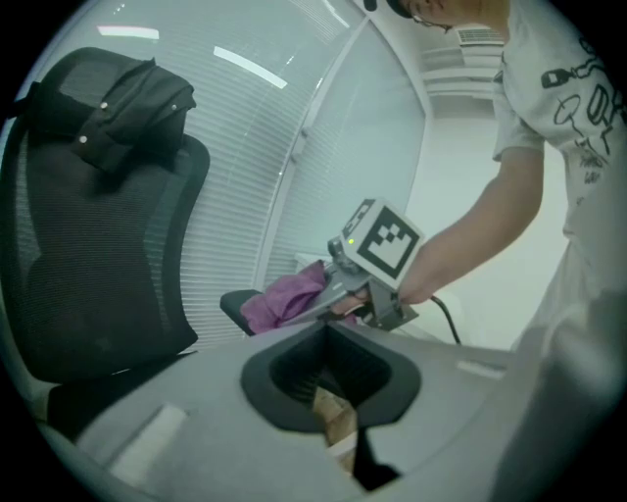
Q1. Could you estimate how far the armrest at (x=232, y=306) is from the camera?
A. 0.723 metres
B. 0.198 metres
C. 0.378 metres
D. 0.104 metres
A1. B

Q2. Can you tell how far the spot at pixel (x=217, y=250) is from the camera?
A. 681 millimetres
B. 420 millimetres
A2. B

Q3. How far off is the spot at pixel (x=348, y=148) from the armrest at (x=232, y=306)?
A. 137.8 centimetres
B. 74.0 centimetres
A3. B

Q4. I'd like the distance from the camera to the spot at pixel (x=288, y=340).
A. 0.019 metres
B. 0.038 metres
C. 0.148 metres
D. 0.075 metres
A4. D

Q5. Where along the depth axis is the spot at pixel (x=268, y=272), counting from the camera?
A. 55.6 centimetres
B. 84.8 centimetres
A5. A

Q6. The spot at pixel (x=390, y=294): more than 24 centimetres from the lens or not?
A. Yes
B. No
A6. B

